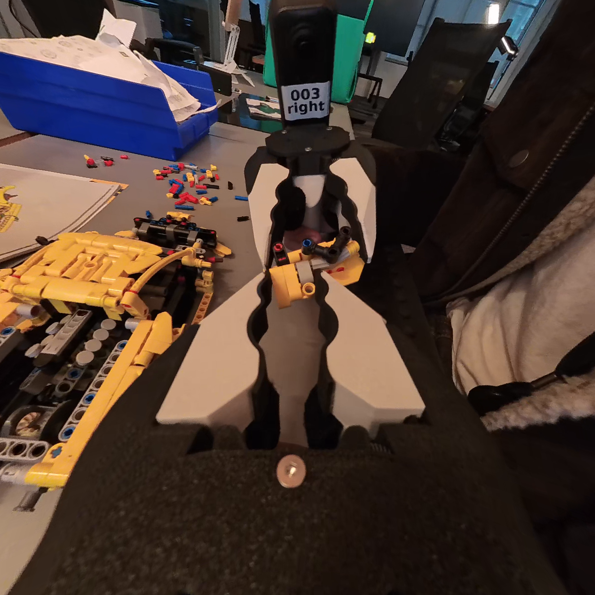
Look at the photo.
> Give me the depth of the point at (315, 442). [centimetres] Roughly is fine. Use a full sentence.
Measured from the camera, the point at (315, 442) is 17 cm away.
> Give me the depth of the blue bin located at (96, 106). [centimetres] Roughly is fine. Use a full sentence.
Measured from the camera, the blue bin located at (96, 106) is 38 cm away.
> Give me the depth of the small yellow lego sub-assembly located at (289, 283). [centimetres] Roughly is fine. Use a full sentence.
Measured from the camera, the small yellow lego sub-assembly located at (289, 283) is 14 cm away.
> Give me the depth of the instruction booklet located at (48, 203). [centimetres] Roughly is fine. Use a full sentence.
Measured from the camera, the instruction booklet located at (48, 203) is 30 cm away.
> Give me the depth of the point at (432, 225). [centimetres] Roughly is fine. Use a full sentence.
Measured from the camera, the point at (432, 225) is 30 cm away.
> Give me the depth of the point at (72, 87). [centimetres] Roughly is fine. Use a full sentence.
Measured from the camera, the point at (72, 87) is 36 cm away.
